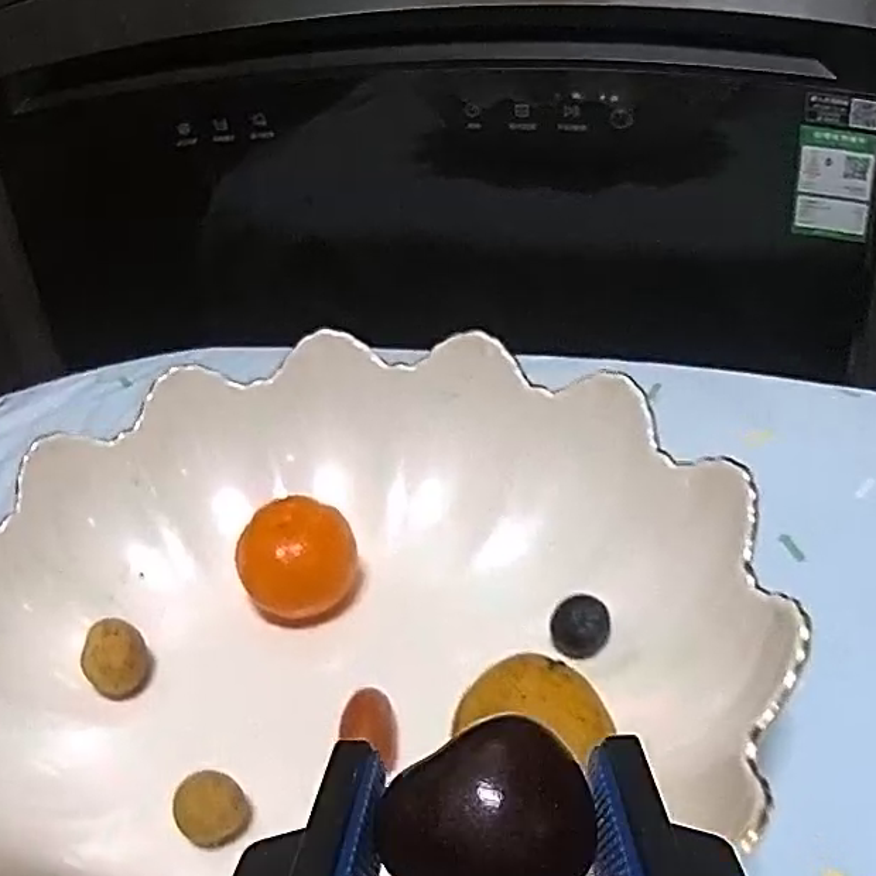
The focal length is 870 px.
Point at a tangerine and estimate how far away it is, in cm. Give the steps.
Pixel: (294, 553)
Edge pixels: (269, 501), (326, 615)
Apparent size = √((326 − 269)² + (615 − 501)²) = 127 px
Physical size ≈ 4.5 cm
Depth = focal length × physical size ÷ apparent size = 870 × 4.5 ÷ 127 = 30.8 cm
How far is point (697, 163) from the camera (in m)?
0.434
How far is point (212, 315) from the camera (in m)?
0.582
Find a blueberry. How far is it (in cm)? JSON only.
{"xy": [577, 623], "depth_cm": 28.8}
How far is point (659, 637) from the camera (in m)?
0.273
